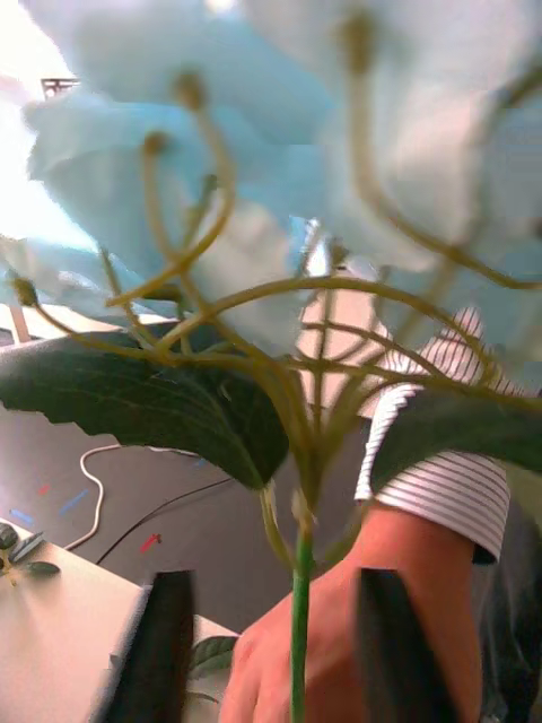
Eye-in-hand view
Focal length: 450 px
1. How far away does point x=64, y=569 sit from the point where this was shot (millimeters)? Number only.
528
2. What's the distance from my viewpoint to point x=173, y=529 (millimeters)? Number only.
1543
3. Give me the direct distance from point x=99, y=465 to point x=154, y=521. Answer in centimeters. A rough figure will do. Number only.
43
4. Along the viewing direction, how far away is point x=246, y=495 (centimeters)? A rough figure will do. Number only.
170
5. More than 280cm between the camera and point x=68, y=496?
no
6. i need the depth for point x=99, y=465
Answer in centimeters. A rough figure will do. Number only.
185
